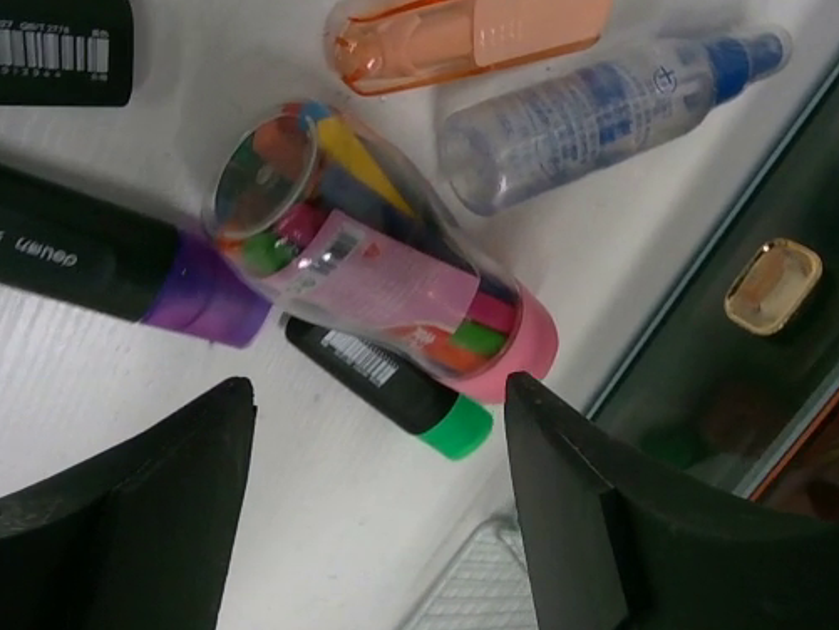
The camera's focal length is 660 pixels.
Turn the picture a full 360 degrees. Is the bottle located at (523, 143) now to the left or right of the purple cap located at (203, 302)? Right
If the photo were rotated 180 degrees, which side of the purple cap located at (203, 302) would the bottle located at (523, 143) be on, left or right? Left
If the photo is trimmed a little at a time from the top, which of the bottle located at (523, 143) or the purple cap located at (203, 302) gets cut off first? The bottle
